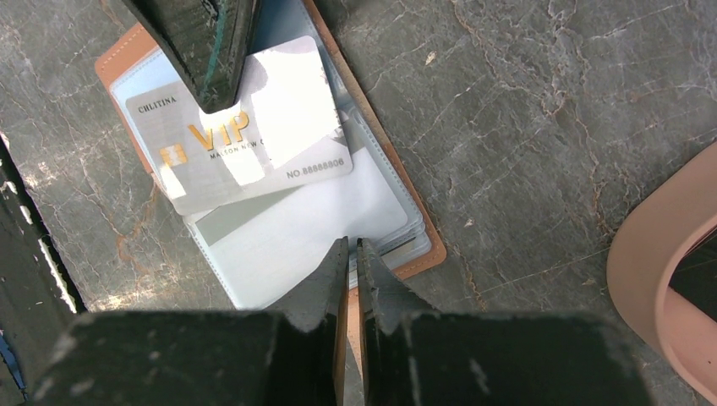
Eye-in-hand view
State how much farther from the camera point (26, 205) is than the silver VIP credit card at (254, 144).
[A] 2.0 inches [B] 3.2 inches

A

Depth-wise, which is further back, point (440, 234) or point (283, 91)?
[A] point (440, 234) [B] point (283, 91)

A

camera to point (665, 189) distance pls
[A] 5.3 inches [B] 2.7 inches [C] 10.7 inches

A

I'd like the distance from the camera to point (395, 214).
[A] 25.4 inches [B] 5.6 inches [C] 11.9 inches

B

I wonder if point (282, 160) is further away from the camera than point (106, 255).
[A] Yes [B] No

B

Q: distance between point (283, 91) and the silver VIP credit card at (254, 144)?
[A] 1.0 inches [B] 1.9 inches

A

